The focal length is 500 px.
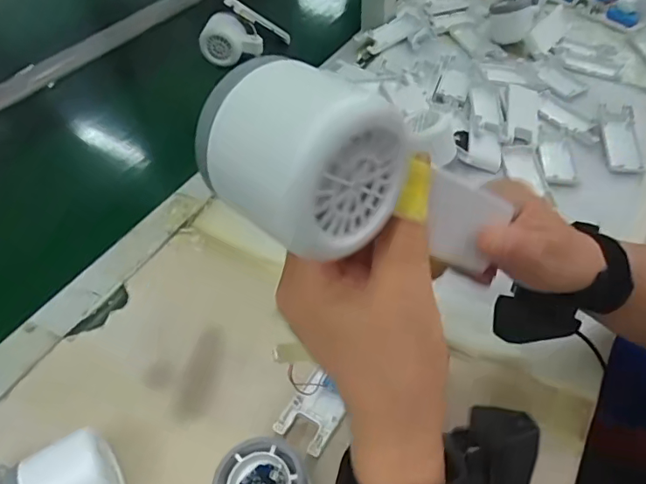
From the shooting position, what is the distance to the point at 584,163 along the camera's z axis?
52.9 centimetres

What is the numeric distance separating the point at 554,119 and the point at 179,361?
489 mm

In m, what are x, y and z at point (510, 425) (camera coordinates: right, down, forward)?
(0.091, 0.089, 0.237)

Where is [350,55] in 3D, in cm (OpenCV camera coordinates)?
(3.7, -24.9, 66.6)

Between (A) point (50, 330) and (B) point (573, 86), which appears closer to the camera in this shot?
(A) point (50, 330)

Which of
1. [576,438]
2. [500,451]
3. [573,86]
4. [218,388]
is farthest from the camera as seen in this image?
[573,86]

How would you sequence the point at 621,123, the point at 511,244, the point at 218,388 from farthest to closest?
the point at 621,123
the point at 218,388
the point at 511,244

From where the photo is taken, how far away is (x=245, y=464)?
12.62 inches

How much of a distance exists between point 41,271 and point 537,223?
4.211 feet

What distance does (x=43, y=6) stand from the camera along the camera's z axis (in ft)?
3.338

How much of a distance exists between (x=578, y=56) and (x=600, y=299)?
1.597ft

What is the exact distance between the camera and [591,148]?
0.543 meters

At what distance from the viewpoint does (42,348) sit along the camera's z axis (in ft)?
1.410

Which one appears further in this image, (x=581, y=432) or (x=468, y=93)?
(x=468, y=93)

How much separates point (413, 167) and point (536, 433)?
14.2 centimetres

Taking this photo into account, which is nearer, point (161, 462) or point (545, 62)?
point (161, 462)

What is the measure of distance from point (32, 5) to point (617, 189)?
1.087 meters

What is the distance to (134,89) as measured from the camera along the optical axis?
106.0 centimetres

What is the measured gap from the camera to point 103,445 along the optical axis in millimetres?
351

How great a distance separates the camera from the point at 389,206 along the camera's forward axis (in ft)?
0.591

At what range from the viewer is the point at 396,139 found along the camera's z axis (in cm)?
16.4

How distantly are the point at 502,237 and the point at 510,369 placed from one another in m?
0.195

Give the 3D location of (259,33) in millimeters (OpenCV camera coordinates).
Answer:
(-86, -285, 689)
